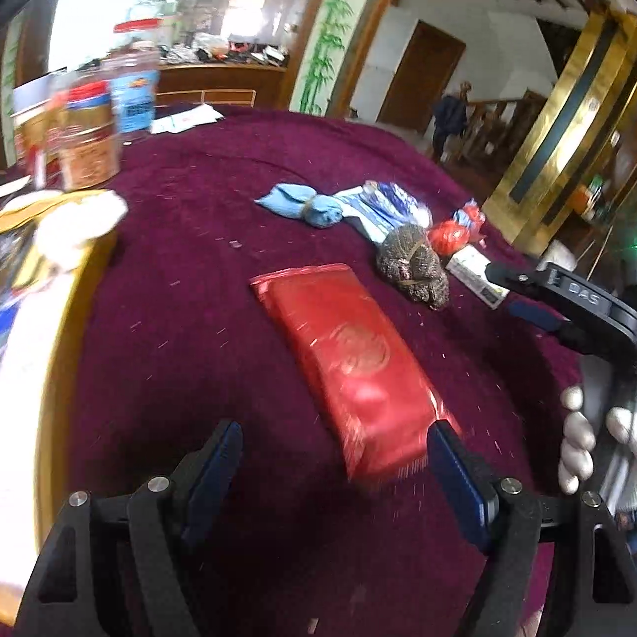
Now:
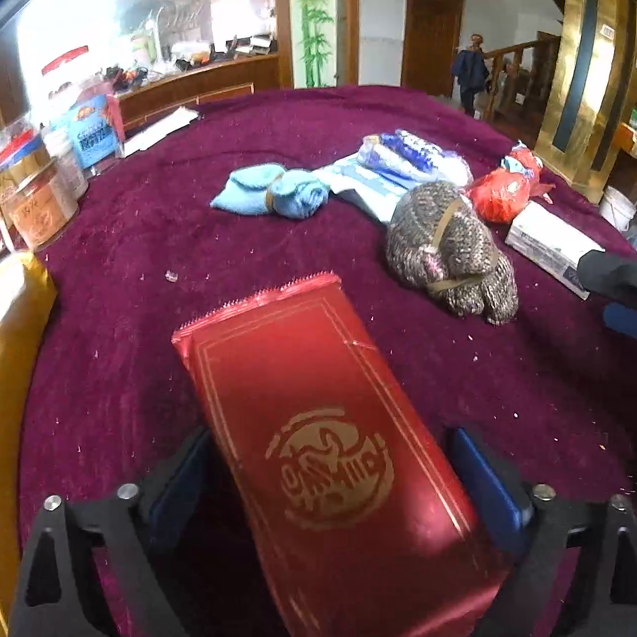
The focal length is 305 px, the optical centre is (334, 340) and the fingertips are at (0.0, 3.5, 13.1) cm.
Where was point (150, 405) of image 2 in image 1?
[232, 318]
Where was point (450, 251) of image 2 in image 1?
[415, 264]
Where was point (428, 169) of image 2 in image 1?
[406, 213]
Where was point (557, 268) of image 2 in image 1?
[477, 287]
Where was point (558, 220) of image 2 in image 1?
[485, 258]
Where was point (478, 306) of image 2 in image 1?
[426, 296]
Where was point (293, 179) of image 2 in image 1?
[325, 202]
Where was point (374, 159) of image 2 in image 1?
[373, 199]
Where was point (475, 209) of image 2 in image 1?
[431, 244]
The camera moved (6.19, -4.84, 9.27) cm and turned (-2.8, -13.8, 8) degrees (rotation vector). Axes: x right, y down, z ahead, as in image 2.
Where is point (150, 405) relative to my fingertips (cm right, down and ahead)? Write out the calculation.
Match in image 1: (232, 318)
Lens distortion: too large to triangulate
Estimated depth ~ 12.0 cm
Right of the camera ~ -8.5 cm
Down from the camera ~ 3.0 cm
Offset = (right, down, depth) - fingertips = (-8.5, 3.0, 12.0) - (0.0, 3.5, 13.1) = (-8.5, -0.5, -1.1) cm
Is that point where the fingertips would close? no
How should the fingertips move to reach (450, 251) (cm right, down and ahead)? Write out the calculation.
Match in image 1: (415, 264)
Lens distortion: small
Corrected for the turn = (415, 264) rotated by (2.8, 13.8, -8) degrees = (488, 222)
Disparity in x = 488 - 450 = 38 px
Pixels from centre = 488 - 334 = 154 px
Depth = (focal length * move right - pixels from centre * move ahead) / disparity = (305 * 6.19 - 154 * 9.27) / 38 = (1887.95 - 1427.58) / 38 = 460.37 / 38 = 12.1 cm
Right of the camera ~ 5.0 cm
Down from the camera ~ -3.9 cm
Offset = (right, down, depth) - fingertips = (5.0, -3.9, 12.1) - (0.0, 3.5, 13.1) = (5.0, -7.4, -1.0) cm
Is that point where the fingertips would close? no
